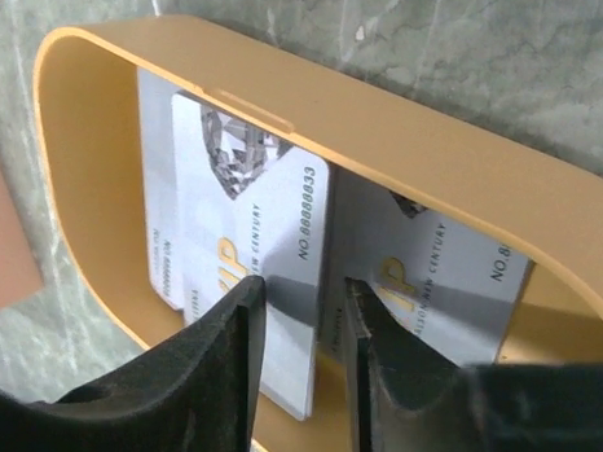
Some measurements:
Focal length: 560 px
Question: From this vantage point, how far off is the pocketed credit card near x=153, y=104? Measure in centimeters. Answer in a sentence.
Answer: The estimated depth of the pocketed credit card near x=153, y=104 from the camera is 15.9 cm.

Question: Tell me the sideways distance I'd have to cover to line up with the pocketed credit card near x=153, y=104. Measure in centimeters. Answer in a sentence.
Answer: The arm's lateral step to align the jaws with the pocketed credit card near x=153, y=104 is 4.3 cm left.

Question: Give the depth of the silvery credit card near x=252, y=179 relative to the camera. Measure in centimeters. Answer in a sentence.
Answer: The distance between the camera and the silvery credit card near x=252, y=179 comes out to 13.8 cm.

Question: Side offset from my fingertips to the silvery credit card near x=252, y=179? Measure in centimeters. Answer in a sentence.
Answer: The left/right displacement of the silvery credit card near x=252, y=179 relative to the tool tip is 1.2 cm left.

